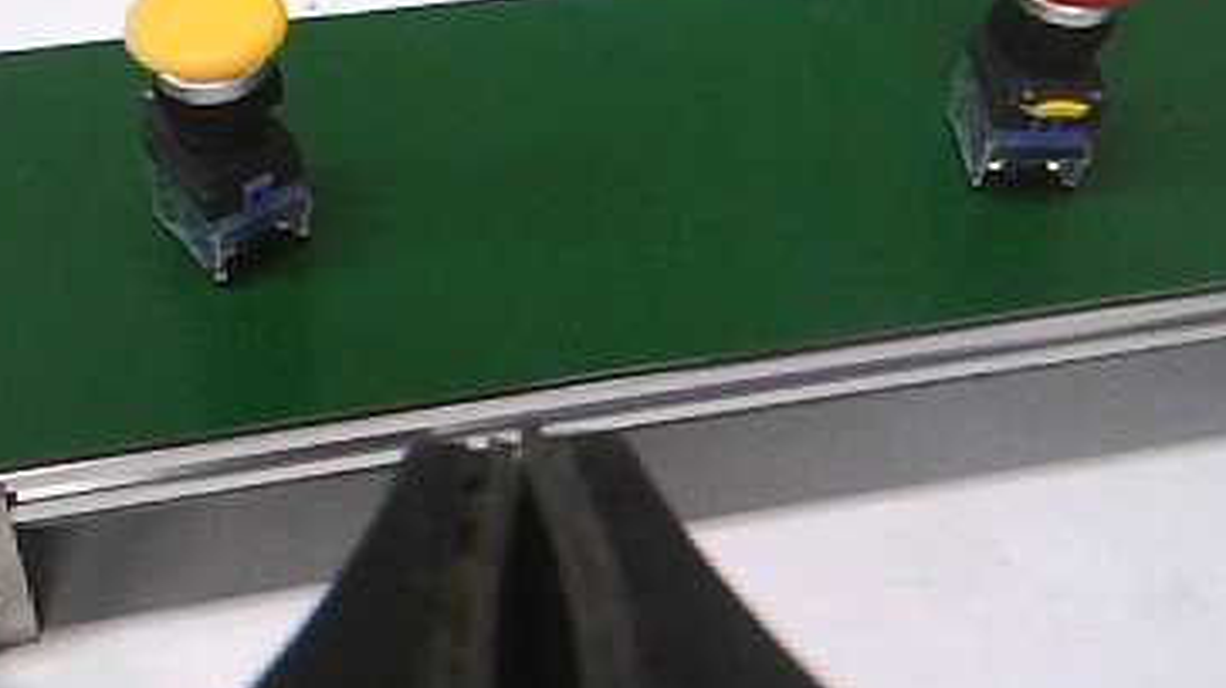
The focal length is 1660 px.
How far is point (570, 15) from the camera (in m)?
0.50
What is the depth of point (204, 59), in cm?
37.6
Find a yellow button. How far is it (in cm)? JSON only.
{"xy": [208, 22], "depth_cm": 38.3}
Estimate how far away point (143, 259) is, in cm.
43.0
